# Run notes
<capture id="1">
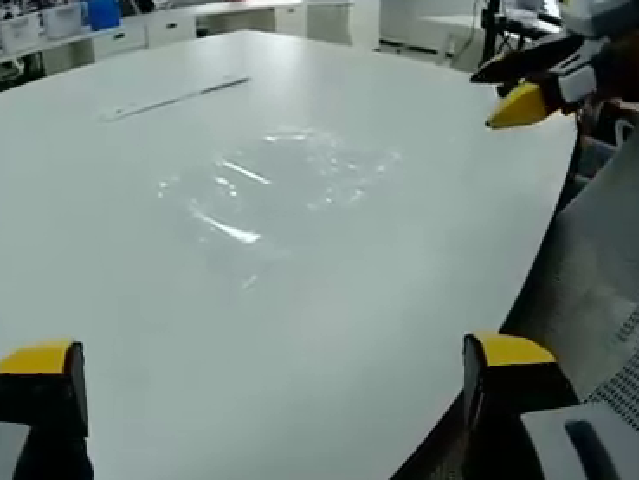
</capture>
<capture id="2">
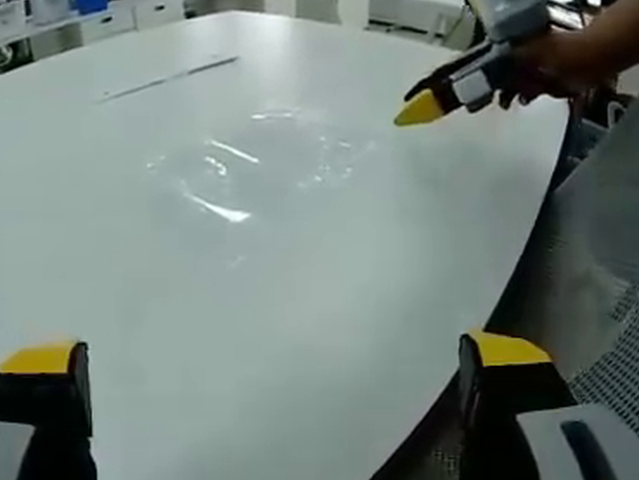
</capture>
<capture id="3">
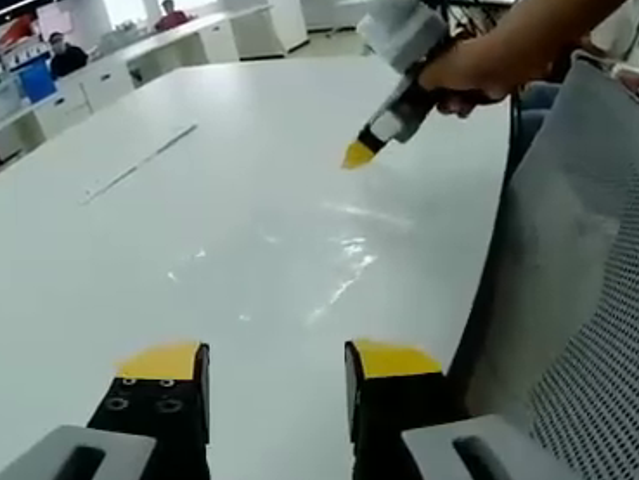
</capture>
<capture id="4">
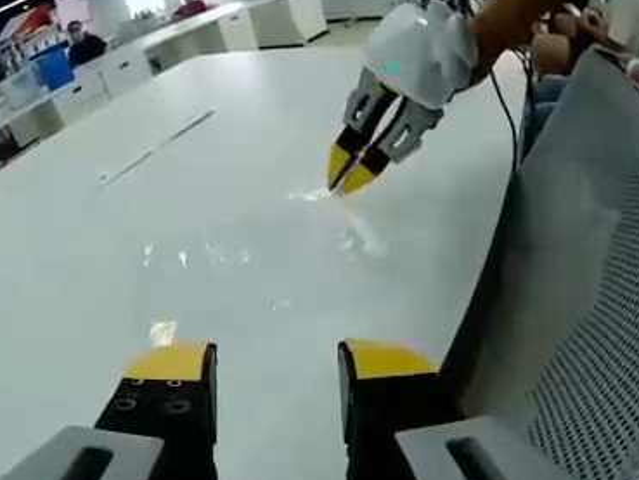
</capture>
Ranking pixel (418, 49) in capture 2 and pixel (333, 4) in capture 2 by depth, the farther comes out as pixel (333, 4) in capture 2.
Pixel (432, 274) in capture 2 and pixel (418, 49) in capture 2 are 72.6 centimeters apart.
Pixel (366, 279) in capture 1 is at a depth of 27.0 centimeters.
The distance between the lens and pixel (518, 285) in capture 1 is 26.3 centimeters.
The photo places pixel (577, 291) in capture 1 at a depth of 23.2 centimeters.
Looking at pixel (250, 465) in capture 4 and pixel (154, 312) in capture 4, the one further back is pixel (154, 312) in capture 4.
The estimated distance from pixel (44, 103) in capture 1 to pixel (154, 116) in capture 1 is 37.2 centimeters.
